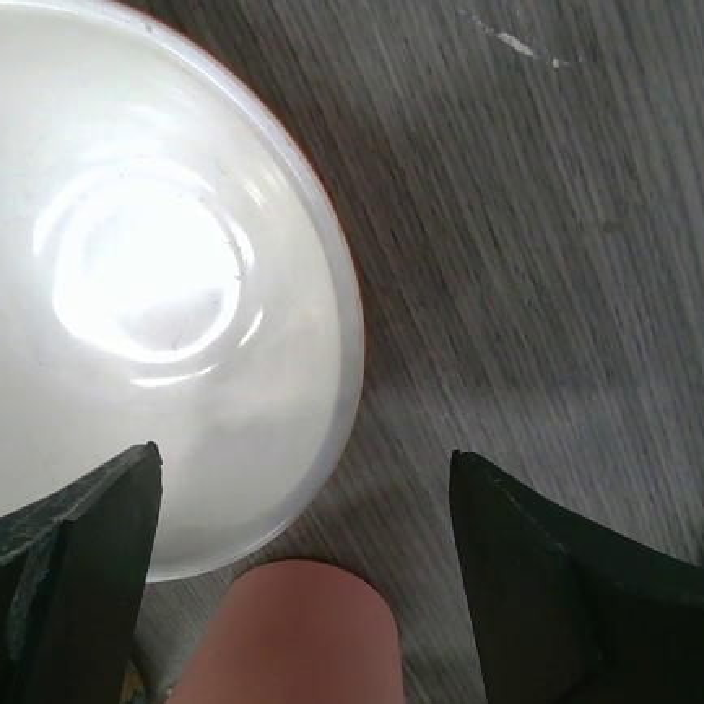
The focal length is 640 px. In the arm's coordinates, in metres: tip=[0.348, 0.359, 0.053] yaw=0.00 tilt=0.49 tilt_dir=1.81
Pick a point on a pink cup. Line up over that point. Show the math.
Pink cup: pixel (282, 680)
Spot straight below the gripper: (302, 463)
Error right in the picture ≈ -0.002 m
Error up in the picture ≈ -0.047 m
Picture right, in the arm's axes = (cos(yaw), sin(yaw)) = (cos(0.00), sin(0.00)) = (1.000, 0.000)
Picture up, in the arm's axes = (-sin(yaw), cos(yaw)) = (0.000, 1.000)
Move = error right × picture right + error up × picture up = -0.002 × (1.000, 0.000) + (-0.047) × (0.000, 1.000) = (-0.002, -0.047) m
Goal = tip + move = (0.348, 0.359) + (-0.002, -0.047) = (0.346, 0.312) m
Length of the move = √((-0.002)² + (-0.047)²) = 0.047 m
Lined up already (within 0.02 m)? 0.047 ≥ 0.02, so no
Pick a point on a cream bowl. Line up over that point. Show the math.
Cream bowl: pixel (69, 273)
Spot straight below the gripper: (302, 463)
Error right in the picture ≈ -0.064 m
Error up in the picture ≈ 0.038 m
Picture right, in the arm's axes = (cos(yaw), sin(yaw)) = (cos(0.00), sin(0.00)) = (1.000, 0.000)
Picture up, in the arm's axes = (-sin(yaw), cos(yaw)) = (0.000, 1.000)
Move = error right × picture right + error up × picture up = -0.064 × (1.000, 0.000) + 0.038 × (0.000, 1.000) = (-0.064, 0.038) m
Goal = tip + move = (0.348, 0.359) + (-0.064, 0.038) = (0.284, 0.397) m
Length of the move = √((-0.064)² + 0.038²) = 0.074 m
Lined up already (within 0.02 m)? 0.074 ≥ 0.02, so no
